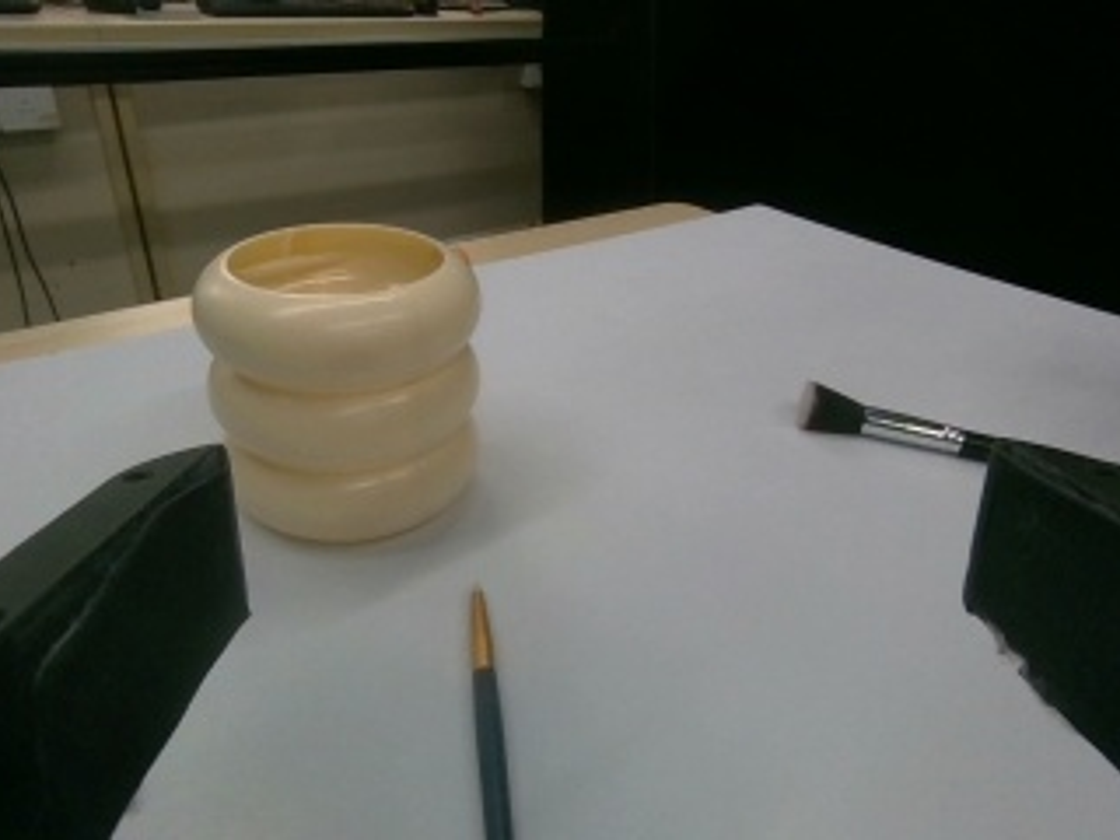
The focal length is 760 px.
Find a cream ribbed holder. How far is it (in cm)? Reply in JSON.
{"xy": [334, 306], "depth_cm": 24.3}
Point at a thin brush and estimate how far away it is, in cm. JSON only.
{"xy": [831, 411], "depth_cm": 36.8}
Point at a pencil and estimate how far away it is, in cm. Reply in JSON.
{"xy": [484, 666], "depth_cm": 23.6}
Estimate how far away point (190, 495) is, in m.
0.080
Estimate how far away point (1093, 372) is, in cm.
44.6
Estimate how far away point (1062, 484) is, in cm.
7.7
